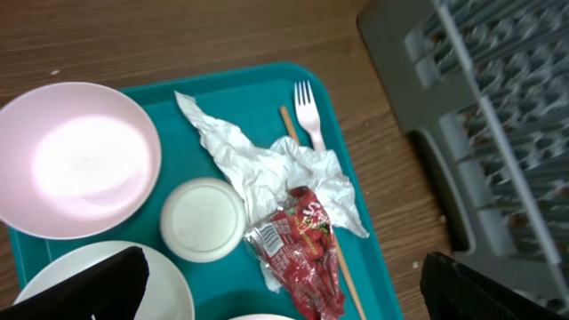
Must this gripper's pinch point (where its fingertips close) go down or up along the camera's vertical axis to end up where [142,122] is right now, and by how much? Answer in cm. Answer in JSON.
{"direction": "up", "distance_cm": 6.6}

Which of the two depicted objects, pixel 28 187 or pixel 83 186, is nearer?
pixel 28 187

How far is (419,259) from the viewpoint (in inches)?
13.06

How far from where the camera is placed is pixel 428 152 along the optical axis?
0.34 metres

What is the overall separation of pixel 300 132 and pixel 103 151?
18.8 cm

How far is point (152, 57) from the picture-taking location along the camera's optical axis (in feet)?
0.96

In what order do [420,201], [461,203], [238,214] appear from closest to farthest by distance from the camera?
[238,214], [461,203], [420,201]

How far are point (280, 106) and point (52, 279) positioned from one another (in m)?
0.24

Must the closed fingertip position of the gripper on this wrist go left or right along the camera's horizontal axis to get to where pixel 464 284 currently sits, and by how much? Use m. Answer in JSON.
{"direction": "right", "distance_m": 0.047}

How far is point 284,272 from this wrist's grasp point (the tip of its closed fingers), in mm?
189

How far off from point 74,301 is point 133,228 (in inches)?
8.52

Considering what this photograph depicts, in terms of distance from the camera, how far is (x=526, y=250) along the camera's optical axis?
27.4 centimetres

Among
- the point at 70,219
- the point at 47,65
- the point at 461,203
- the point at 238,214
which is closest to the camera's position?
the point at 238,214

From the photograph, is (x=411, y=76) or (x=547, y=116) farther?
(x=547, y=116)

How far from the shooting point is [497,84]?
0.36 metres

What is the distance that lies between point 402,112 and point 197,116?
0.771 feet

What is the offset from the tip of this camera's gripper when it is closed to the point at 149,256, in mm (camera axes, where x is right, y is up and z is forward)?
(-102, -38, 121)

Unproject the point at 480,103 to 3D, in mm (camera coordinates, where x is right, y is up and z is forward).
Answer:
(182, 54, 268)

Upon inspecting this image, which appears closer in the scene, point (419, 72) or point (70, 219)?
point (70, 219)

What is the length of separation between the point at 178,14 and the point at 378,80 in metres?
0.24

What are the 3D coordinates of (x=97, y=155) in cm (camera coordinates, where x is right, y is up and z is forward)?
(-16.5, 0.5, 25.1)

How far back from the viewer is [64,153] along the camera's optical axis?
9.56 inches

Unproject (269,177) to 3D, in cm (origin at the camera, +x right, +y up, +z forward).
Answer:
(-1.5, -1.5, 26.4)

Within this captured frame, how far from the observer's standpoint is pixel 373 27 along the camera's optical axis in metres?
0.34

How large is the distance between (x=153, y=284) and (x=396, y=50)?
0.33m

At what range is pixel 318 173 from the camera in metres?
0.28

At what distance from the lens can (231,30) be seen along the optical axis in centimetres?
32.2
